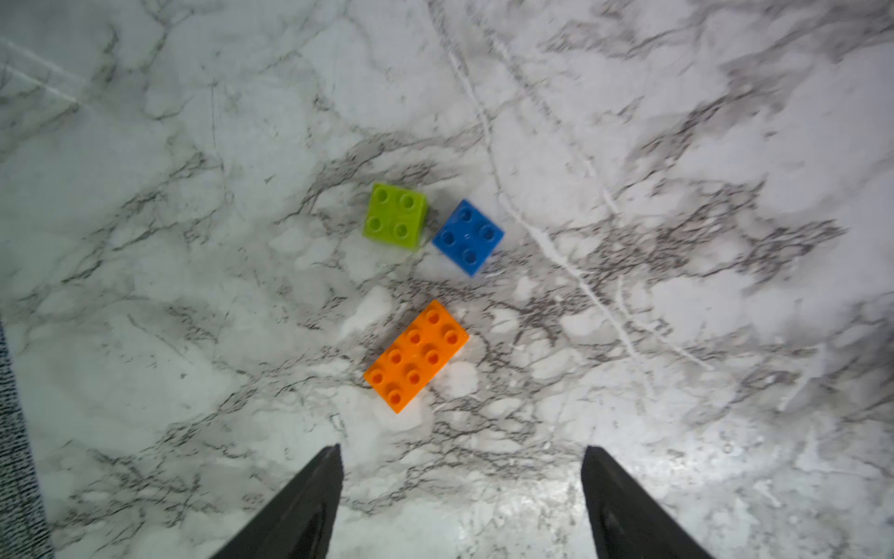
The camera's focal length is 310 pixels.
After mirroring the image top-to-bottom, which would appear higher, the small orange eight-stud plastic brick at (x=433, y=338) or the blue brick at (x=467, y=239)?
the small orange eight-stud plastic brick

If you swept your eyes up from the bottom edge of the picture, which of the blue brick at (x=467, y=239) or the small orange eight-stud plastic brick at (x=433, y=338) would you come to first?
the small orange eight-stud plastic brick

